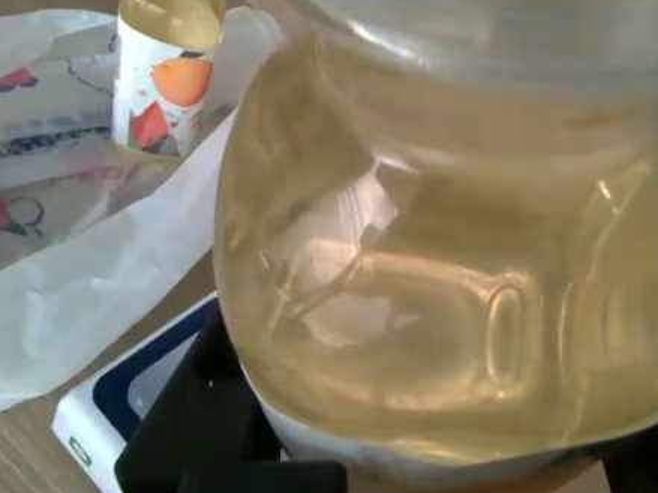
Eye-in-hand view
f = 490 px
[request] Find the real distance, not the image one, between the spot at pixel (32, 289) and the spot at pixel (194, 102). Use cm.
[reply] Around 17.1 centimeters.
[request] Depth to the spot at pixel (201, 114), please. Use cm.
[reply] Around 38.8 centimeters.
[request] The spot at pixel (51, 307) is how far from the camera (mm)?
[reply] Around 265 millimeters.
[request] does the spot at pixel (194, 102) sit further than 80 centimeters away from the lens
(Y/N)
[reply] N.
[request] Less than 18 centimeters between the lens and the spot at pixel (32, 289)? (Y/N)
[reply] N.
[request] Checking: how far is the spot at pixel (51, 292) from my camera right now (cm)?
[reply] Around 26.6 centimeters.
